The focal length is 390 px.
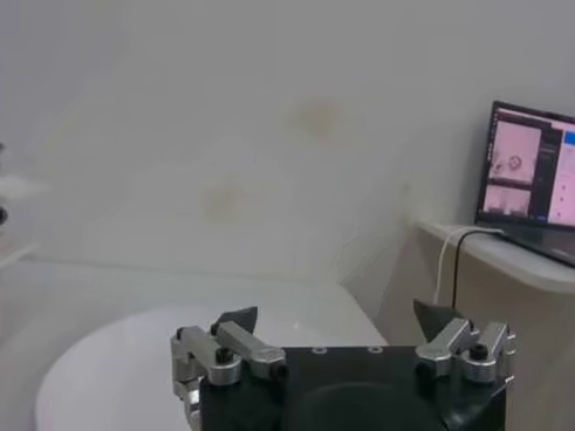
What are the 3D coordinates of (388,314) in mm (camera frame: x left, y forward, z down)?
(-224, 834, 219)

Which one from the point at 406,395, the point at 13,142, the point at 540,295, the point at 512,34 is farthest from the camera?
the point at 540,295

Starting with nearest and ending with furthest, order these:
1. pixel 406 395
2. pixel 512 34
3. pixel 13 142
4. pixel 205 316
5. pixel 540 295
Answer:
pixel 406 395, pixel 205 316, pixel 13 142, pixel 512 34, pixel 540 295

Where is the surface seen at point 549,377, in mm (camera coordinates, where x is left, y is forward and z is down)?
(-655, 895, 405)

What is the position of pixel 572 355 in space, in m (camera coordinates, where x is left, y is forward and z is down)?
(-0.713, 0.895, 0.351)

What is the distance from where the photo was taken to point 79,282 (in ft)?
2.093

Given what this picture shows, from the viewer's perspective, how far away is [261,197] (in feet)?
2.415

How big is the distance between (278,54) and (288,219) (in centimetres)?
30.0

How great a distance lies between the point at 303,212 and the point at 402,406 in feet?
2.076

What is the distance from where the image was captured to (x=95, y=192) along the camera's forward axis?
2.262ft

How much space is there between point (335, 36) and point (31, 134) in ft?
1.782

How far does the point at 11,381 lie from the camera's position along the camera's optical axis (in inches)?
15.72

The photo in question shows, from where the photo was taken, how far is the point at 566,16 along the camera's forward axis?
30.01 inches

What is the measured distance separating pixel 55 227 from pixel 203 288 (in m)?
0.272

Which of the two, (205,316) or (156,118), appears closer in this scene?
(205,316)

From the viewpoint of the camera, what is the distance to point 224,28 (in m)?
0.669

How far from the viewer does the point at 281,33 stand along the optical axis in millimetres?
684

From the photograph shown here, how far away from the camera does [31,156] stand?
2.212 feet

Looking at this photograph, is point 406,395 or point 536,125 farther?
point 536,125

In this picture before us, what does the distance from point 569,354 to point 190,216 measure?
961 millimetres

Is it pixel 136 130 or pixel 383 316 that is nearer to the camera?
pixel 136 130

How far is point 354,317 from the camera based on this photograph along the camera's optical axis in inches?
25.23

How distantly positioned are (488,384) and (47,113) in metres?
0.743
